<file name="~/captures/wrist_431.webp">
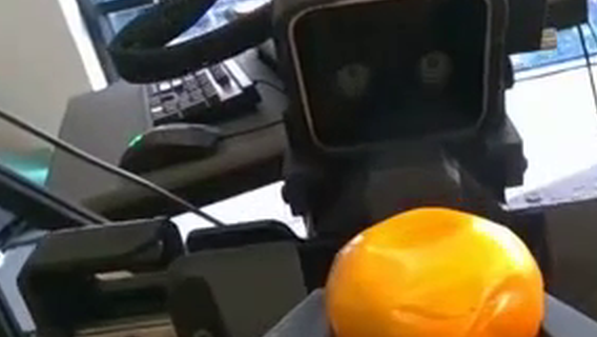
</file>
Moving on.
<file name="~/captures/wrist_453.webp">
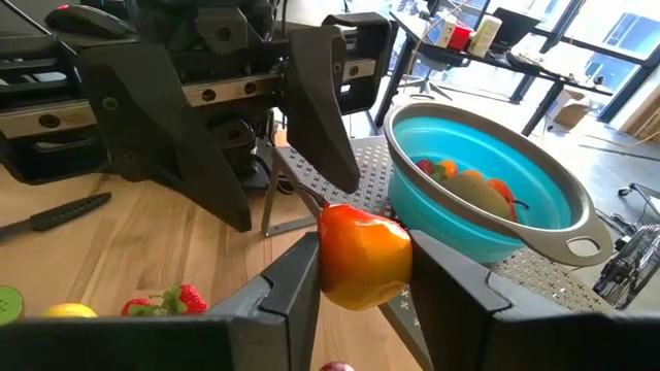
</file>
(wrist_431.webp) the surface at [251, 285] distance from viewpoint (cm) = 14.4
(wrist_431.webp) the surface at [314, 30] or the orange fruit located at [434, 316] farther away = surface at [314, 30]
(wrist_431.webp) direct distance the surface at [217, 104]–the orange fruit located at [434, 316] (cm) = 84.1
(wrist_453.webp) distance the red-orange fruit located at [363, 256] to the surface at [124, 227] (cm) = 40.2
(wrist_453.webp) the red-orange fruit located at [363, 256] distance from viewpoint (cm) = 9.2
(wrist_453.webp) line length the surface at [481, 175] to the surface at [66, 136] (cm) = 36.9
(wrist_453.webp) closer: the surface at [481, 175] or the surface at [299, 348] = surface at [299, 348]
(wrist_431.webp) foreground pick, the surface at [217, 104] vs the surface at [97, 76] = surface at [217, 104]
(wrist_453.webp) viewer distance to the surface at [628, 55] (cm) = 376.3
